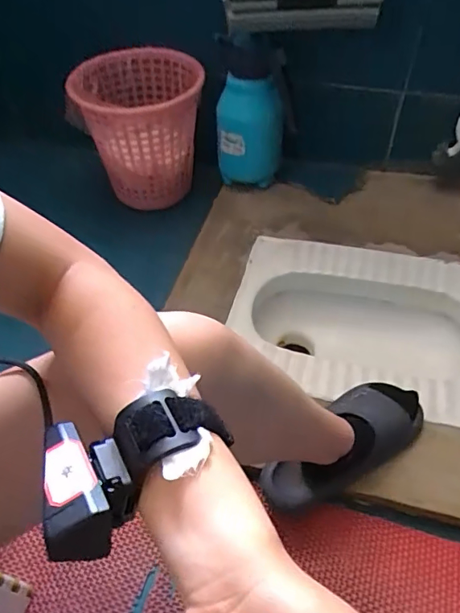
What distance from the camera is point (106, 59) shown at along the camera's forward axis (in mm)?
1145

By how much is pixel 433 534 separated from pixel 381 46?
86.7cm

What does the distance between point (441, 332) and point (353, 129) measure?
508 millimetres

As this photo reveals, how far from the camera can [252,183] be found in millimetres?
1163

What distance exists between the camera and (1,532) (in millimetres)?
405

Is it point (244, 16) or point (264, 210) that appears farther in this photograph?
point (264, 210)

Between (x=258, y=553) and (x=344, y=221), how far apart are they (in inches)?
39.23

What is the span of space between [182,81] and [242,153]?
0.222 metres

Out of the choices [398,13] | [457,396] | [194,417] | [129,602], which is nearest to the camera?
[194,417]

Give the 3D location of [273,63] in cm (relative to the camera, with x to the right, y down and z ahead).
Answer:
(8.4, -46.9, 102.6)

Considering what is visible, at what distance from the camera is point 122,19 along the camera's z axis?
117.4cm

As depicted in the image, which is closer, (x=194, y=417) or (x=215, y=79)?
(x=194, y=417)

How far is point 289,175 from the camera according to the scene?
1.275m

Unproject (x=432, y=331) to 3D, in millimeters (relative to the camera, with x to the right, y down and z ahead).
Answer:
(388, 50, 953)

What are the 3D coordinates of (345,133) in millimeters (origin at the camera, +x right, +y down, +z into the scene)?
(261, -385, 1174)

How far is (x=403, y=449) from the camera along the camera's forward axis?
72.2 cm

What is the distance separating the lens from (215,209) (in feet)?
3.737

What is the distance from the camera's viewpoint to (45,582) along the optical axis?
62.2 cm

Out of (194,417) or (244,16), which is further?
(244,16)

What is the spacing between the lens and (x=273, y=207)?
1126 millimetres

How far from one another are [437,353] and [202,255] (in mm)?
519

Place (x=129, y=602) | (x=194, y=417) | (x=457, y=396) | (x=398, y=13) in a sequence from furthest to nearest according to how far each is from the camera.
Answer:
(x=398, y=13)
(x=457, y=396)
(x=129, y=602)
(x=194, y=417)

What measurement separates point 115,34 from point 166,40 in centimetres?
14.0
